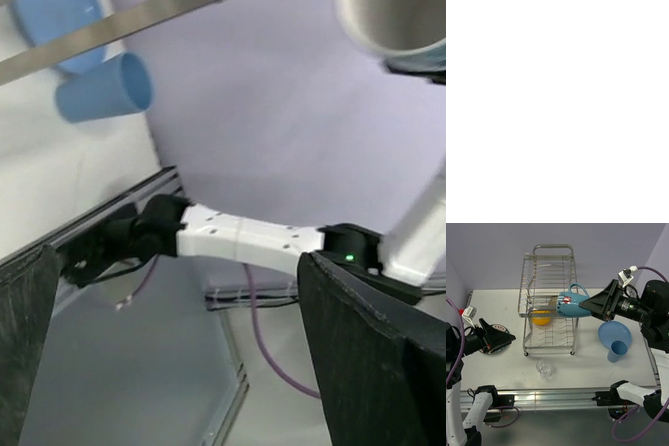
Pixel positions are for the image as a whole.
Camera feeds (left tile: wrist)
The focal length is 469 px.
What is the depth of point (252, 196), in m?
0.944
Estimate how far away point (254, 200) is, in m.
0.947
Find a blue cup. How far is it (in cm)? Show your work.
Pixel: (104, 90)
Endpoints: (58, 107), (149, 77)
Apparent size = sqrt((149 - 58)^2 + (107 - 77)^2) = 96 px
Actual size: about 14.3 cm
Distance from the camera = focal length * actual size / apparent size = 469 * 14.3 / 96 = 69.9 cm
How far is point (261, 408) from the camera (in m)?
1.225
